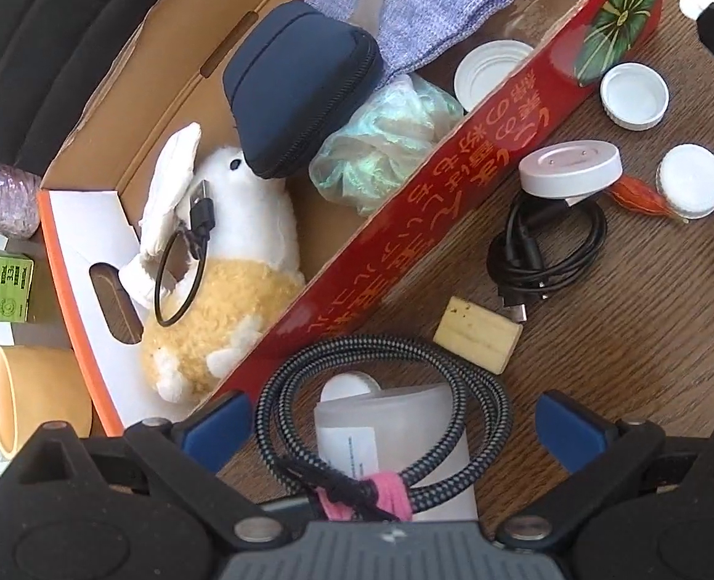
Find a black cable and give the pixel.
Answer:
(545, 253)

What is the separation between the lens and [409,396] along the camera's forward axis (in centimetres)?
14.6

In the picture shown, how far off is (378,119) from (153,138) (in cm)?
23.4

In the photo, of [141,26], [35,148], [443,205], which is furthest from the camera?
[35,148]

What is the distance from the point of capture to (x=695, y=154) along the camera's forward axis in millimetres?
141

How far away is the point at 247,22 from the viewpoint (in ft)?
0.917

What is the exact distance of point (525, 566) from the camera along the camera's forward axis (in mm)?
49

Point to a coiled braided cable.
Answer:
(384, 406)

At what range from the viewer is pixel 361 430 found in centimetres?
14.2

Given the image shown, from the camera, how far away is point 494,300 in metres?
0.187

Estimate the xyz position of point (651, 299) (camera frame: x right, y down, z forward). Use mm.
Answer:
(116, 4, 156)

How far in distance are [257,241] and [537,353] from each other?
5.06 inches

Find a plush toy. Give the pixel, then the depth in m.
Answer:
(231, 289), 0.188 m

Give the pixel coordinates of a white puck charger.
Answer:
(570, 166)

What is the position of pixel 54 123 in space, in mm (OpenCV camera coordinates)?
(-298, -158, 355)

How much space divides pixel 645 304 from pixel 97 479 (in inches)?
7.34

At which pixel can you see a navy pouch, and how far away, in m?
(299, 86), 0.166 m

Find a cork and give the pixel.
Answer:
(477, 332)

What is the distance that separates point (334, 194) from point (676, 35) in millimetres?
180

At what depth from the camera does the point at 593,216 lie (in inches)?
6.30

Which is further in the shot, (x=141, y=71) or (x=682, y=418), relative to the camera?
(x=141, y=71)

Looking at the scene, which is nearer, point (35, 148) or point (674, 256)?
point (674, 256)

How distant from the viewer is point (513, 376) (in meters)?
0.181
